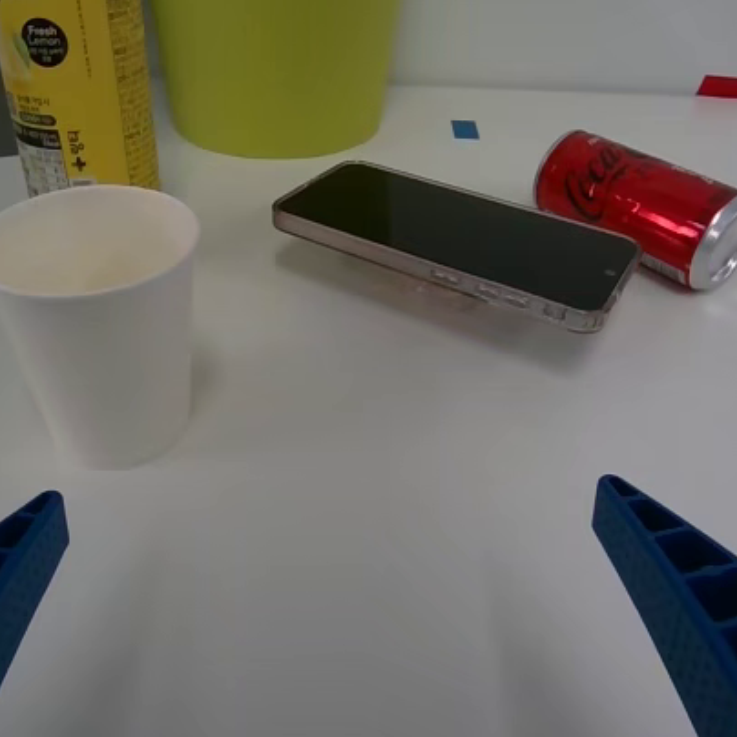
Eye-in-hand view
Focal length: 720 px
**Question:** How wide do my fingers need to spread to hold the white paper cup at (97, 309)?
Options: 3.9 cm | 5.9 cm
**Answer:** 5.9 cm

**Question:** Need depth of the red can at (679, 225) from the camera.
Options: 34.7 cm | 16.1 cm
**Answer:** 34.7 cm

**Question:** I'd like the real length of the white paper cup at (97, 309), please.
Options: 9.9 cm | 6.5 cm
**Answer:** 9.9 cm

**Question:** Let me check the distance from the red can at (679, 225) to the white paper cup at (97, 309).
Options: 19.5 cm | 27.9 cm
**Answer:** 27.9 cm

**Question:** Find the depth of the white paper cup at (97, 309).
Options: 45.0 cm | 20.5 cm
**Answer:** 20.5 cm

